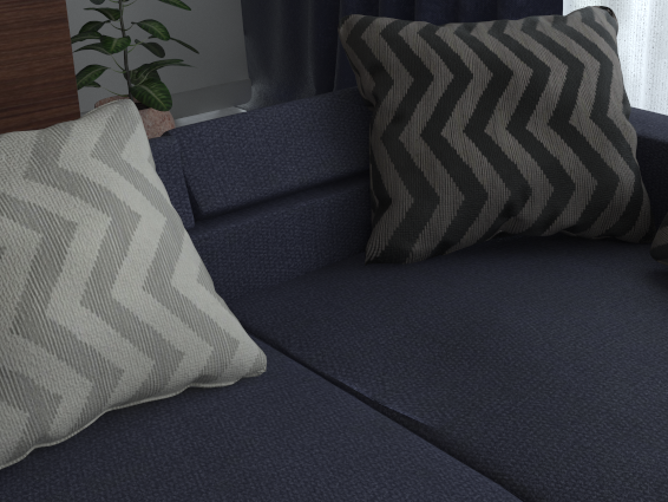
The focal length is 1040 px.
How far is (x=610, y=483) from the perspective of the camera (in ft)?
4.35

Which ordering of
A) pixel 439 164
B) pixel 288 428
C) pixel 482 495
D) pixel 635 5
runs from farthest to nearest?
1. pixel 635 5
2. pixel 439 164
3. pixel 288 428
4. pixel 482 495

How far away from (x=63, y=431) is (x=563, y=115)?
3.50 feet

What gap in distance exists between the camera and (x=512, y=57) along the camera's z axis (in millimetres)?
1965

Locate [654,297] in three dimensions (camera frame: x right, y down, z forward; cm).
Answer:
(56, 8, 178)

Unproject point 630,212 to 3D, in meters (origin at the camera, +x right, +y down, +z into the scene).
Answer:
(0.58, -0.08, 1.99)

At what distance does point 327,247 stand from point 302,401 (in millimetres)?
505

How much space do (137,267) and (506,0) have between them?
72.2 inches

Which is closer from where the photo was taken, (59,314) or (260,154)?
(59,314)

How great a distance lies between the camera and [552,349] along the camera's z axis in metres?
1.60

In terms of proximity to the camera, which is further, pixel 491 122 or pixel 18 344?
pixel 491 122

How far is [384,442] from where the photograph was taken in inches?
57.5

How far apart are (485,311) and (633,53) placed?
1.38 metres

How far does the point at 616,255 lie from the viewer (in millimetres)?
1977

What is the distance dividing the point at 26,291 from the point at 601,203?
1069mm

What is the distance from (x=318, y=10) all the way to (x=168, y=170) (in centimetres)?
206

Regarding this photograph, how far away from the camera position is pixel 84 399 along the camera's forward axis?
56.9 inches

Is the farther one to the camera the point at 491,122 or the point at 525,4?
the point at 525,4

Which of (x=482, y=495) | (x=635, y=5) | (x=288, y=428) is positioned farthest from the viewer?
(x=635, y=5)

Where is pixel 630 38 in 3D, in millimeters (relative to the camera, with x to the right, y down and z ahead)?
(820, -588, 2803)

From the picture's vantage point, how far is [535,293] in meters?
1.80

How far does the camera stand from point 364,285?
75.0 inches

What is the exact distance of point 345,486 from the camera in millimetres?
1362
